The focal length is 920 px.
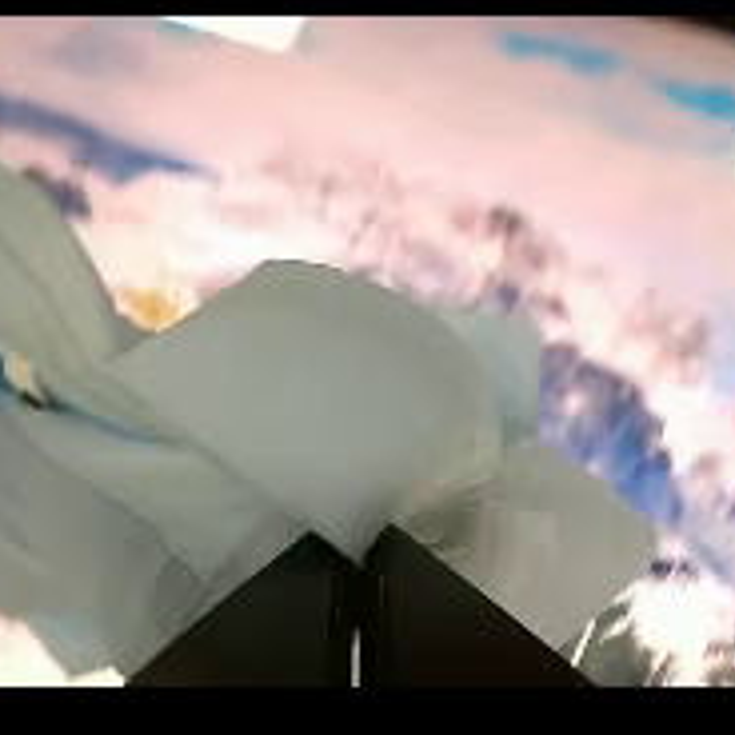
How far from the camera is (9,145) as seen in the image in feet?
2.494

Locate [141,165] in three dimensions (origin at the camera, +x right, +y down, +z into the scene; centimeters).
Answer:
(-18.6, -16.7, 75.1)

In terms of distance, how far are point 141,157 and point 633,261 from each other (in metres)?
0.400

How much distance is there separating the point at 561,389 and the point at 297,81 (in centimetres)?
34.7

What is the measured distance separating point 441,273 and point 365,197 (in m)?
0.091

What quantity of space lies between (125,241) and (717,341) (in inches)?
17.81

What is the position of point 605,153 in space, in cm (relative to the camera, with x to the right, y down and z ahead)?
(18.8, -17.0, 75.5)

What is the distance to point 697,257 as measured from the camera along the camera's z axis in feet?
2.352

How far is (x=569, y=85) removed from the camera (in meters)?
0.784

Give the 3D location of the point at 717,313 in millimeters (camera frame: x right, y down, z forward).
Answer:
(255, -39, 699)

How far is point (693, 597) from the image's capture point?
0.607m

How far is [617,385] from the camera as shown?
674mm

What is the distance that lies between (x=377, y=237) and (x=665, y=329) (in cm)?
22.4

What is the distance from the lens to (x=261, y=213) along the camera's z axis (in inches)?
28.80

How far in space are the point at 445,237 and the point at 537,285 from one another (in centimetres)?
8.0

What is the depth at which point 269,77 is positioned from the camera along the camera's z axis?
2.593ft

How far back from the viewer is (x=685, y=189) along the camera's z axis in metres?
0.741

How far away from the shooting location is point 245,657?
0.358 ft
